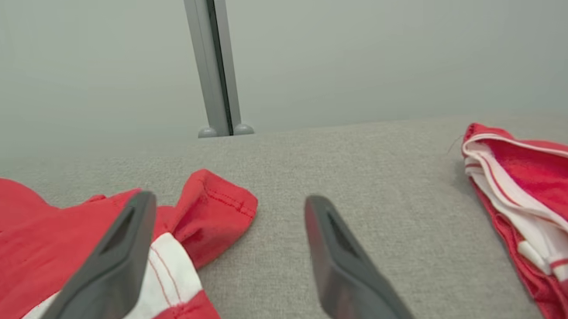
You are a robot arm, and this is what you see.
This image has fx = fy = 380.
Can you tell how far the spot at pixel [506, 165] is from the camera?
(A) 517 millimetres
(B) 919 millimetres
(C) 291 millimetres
C
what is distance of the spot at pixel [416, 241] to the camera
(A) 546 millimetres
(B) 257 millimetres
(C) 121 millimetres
B
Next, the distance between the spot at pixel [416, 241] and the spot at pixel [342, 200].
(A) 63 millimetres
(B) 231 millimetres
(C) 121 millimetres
A
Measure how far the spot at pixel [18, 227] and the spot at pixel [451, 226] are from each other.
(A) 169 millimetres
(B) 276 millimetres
B
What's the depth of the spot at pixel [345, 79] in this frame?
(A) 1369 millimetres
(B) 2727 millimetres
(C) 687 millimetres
C
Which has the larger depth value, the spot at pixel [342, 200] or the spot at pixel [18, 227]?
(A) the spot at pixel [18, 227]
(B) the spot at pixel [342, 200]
B
